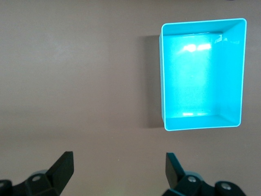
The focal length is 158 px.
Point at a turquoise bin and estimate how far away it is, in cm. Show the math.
Pixel: (241, 73)
Opposite edges: (202, 21), (206, 128)
Span in the image = √((206 - 202)² + (128 - 21)²) = 107 px
Real span ≈ 32.7 cm
Distance = focal length × real span / span in the image = 158 × 32.7 / 107 = 48.3 cm
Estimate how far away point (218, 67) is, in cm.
56.7
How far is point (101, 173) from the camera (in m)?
0.64
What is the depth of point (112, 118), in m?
0.60
